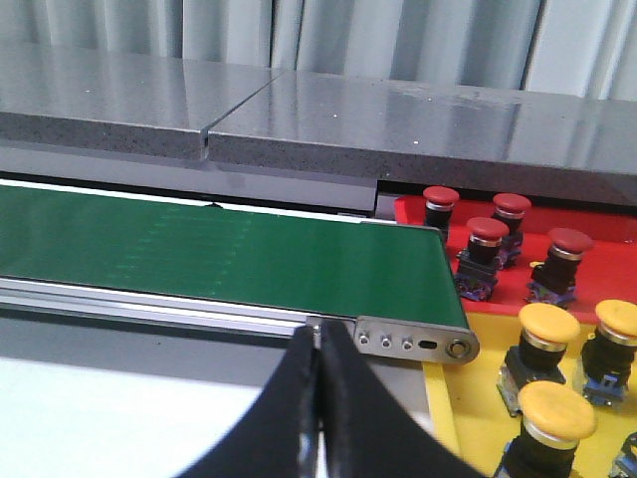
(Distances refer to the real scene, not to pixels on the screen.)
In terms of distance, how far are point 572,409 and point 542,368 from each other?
0.080 metres

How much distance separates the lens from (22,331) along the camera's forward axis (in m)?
0.396

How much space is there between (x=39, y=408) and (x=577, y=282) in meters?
0.503

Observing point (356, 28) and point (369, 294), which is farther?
point (356, 28)

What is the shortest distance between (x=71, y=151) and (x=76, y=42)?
79.9 cm

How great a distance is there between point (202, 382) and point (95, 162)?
1.356ft

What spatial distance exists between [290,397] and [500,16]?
1294 millimetres

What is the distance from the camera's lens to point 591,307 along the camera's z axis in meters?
0.480

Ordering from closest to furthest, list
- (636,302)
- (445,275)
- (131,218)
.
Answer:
(445,275)
(131,218)
(636,302)

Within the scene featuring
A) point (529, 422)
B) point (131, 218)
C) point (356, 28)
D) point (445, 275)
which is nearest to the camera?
point (529, 422)

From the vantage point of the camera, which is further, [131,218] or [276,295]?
[131,218]

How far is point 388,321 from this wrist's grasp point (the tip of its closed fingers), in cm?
21.3

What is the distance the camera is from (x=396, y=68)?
124.9 cm

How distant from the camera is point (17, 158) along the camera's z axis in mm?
663

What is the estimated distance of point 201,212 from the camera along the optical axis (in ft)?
1.504

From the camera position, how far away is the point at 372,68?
124.5 cm

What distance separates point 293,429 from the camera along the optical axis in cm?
7.2

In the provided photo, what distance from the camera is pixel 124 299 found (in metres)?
0.335

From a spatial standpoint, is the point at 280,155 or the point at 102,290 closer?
the point at 102,290

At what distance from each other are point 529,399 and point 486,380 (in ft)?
0.405

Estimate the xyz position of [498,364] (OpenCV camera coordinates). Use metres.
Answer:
(0.147, 0.111, 0.398)

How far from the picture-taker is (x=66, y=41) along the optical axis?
1277mm

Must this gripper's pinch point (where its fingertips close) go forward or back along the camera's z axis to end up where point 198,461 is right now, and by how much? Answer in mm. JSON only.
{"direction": "back", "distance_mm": 51}

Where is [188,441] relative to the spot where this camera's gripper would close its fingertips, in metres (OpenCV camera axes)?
(-0.083, 0.104, 0.197)

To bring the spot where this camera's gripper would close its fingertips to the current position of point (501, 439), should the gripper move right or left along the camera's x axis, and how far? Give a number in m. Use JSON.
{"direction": "right", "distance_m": 0.121}

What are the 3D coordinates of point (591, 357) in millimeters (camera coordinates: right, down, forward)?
(200, 94, 359)

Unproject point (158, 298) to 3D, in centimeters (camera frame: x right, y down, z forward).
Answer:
(-10.6, 4.8, 33.3)
